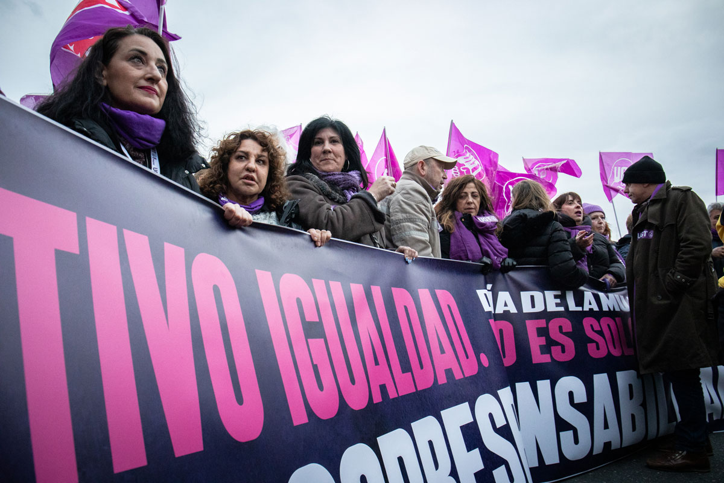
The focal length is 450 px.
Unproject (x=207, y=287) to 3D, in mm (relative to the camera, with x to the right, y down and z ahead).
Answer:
(-507, 151, 1467)

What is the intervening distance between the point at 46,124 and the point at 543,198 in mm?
3538

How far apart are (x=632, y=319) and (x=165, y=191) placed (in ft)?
11.7

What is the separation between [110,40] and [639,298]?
3.69 metres

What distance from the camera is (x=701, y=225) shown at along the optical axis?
3.11 m

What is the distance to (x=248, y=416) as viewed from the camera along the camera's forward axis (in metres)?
1.40

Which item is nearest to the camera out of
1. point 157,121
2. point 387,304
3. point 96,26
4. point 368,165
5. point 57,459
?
point 57,459

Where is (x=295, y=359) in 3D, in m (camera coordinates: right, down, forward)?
(-0.25, 0.44, 1.66)

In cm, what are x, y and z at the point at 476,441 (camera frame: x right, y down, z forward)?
(58, 101, 226)

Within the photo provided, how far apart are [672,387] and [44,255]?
3.85m

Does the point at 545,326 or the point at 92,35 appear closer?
the point at 545,326

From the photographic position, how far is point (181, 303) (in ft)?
4.49

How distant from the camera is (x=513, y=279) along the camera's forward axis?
3211mm

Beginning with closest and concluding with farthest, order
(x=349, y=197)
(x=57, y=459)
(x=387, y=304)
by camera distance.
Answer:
(x=57, y=459) < (x=387, y=304) < (x=349, y=197)

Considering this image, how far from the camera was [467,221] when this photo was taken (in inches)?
142

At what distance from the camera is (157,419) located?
3.84 feet

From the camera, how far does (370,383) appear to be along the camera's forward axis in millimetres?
1937

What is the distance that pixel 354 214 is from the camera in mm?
2465

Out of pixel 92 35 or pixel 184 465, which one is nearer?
pixel 184 465

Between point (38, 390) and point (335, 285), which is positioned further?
point (335, 285)

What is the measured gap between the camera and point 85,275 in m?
1.13

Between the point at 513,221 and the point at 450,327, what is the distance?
152 cm

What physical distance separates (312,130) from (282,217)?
0.99 meters
